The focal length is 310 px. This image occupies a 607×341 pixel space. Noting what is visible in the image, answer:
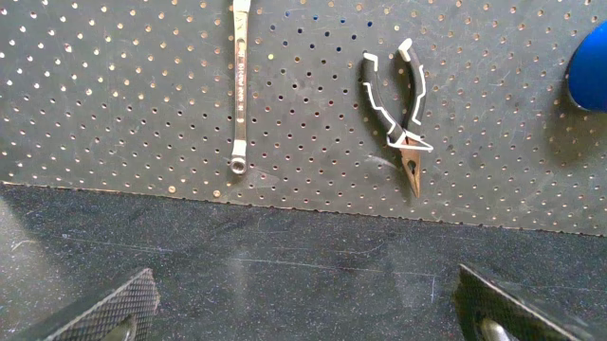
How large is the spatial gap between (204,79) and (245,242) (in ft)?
0.55

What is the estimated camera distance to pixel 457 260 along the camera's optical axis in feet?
1.05

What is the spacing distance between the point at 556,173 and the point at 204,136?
39.7cm

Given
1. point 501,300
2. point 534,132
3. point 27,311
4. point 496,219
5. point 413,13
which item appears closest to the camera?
point 501,300

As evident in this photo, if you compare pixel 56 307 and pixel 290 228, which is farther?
pixel 290 228

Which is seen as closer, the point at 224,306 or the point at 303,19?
the point at 224,306

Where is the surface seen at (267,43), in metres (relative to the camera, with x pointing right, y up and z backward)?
(-0.027, 0.121, -0.289)

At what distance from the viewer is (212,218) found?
13.30 inches

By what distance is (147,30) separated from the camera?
0.28 meters

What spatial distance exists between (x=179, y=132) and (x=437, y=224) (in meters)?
0.32

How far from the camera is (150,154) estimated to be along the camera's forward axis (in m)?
0.34

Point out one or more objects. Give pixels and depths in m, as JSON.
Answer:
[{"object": "wrench", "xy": [241, 85], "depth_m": 0.298}]

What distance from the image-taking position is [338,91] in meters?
0.31

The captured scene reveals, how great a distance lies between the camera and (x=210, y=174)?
34.7cm

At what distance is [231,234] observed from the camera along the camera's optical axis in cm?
32.0

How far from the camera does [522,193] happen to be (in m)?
0.36

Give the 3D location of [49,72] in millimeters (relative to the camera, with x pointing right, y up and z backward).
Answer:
(-242, 97, -299)

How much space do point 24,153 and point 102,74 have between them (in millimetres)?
138
